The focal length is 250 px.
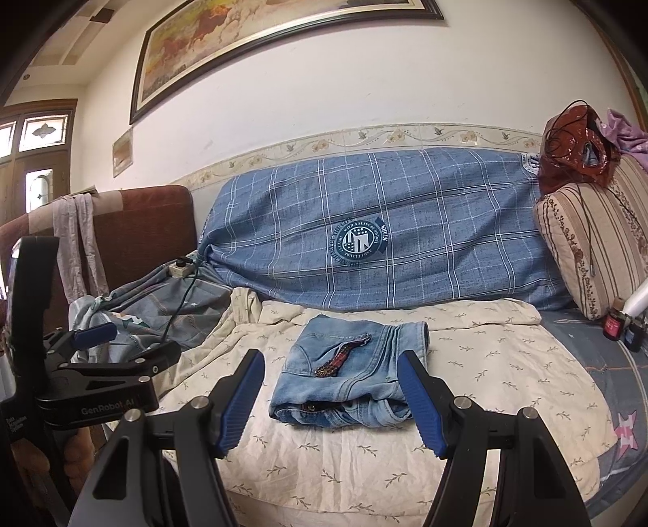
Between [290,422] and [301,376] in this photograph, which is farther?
[301,376]

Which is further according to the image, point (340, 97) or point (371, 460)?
point (340, 97)

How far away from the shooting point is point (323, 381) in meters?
0.29

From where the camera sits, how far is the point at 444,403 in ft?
0.26

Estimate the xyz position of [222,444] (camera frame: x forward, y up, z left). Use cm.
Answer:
(6.4, -5.2, 3.4)

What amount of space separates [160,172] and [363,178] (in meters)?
1.25

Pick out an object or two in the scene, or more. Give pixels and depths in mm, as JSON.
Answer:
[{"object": "cream leaf-print quilt", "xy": [486, 365], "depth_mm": 326}]

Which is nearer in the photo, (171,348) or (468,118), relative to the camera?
(171,348)

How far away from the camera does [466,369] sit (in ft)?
1.11

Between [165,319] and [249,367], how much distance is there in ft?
1.74

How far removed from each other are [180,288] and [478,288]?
2.617 ft

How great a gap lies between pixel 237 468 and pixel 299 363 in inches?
6.90

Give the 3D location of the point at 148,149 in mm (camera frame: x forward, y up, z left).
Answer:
(1088, 861, 1140)

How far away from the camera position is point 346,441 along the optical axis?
0.876 ft

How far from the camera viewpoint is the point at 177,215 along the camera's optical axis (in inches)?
39.87

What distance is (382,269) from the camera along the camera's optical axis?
0.63 meters

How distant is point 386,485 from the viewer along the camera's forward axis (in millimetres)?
200

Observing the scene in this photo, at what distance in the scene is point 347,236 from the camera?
0.66 metres
